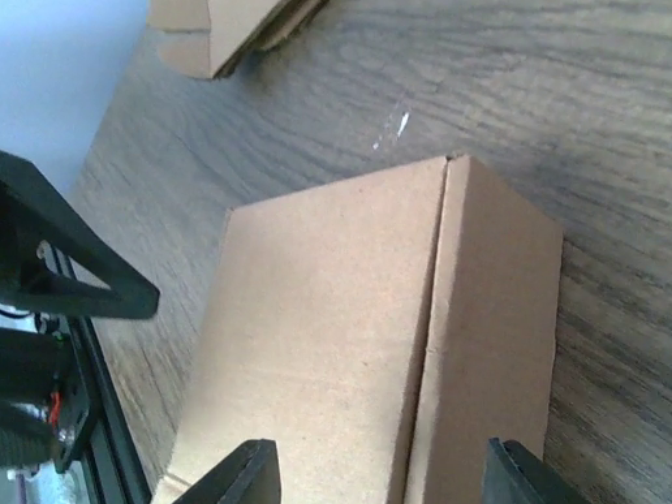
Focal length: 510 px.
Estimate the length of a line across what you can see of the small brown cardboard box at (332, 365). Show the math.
Real size ≈ 12.2 cm
Edges: (201, 330), (546, 423)
Size in the image = √((546 − 201)² + (423 − 330)²) = 357 px
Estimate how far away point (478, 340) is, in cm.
12.7
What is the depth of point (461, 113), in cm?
21.3
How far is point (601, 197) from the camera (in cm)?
16.3
